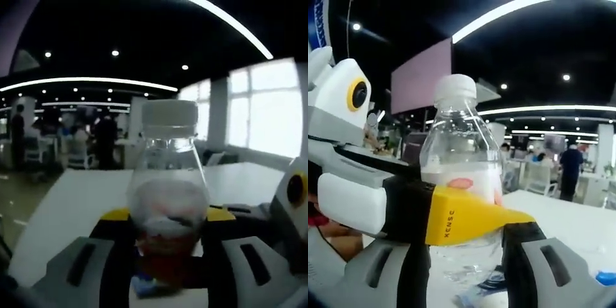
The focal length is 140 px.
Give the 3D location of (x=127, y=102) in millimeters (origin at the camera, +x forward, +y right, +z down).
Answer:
(5942, -1269, -2378)

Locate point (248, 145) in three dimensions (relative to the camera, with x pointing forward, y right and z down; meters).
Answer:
(2.174, 1.820, -0.159)

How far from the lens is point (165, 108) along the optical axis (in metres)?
0.068

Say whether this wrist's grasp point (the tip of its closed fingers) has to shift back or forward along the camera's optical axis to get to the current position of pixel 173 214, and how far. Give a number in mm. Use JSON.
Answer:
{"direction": "back", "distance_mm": 55}

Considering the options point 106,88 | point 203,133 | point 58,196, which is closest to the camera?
point 58,196

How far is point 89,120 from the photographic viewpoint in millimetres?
3101

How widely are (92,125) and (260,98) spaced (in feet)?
12.536

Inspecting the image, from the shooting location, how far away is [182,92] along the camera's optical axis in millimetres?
4405

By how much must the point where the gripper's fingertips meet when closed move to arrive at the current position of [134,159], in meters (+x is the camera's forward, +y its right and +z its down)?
(3.229, -0.494, 0.087)

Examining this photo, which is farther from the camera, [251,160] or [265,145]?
[251,160]

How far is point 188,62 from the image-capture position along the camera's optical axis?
2875 millimetres

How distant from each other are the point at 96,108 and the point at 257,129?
3.684 m

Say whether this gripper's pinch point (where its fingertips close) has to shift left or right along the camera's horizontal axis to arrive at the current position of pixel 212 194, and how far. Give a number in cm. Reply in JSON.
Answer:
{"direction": "right", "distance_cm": 35.0}

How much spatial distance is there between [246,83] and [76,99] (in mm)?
6086

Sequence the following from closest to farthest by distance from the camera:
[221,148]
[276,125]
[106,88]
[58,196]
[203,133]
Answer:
[58,196]
[276,125]
[221,148]
[203,133]
[106,88]

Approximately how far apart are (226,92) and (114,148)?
2.802 m

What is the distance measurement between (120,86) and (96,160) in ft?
11.351

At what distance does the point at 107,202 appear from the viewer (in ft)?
2.053

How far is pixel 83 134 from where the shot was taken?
2.282m

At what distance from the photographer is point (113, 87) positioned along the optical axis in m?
4.709

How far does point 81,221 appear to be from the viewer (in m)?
0.446

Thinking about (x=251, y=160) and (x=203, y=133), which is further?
(x=203, y=133)

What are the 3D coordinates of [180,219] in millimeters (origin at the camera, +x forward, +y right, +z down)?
(71, 15, 38)

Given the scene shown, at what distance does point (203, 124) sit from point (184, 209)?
12.234ft

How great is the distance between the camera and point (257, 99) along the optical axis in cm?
187.1

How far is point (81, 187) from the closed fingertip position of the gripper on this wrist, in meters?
0.790

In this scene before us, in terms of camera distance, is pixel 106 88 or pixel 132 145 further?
pixel 106 88
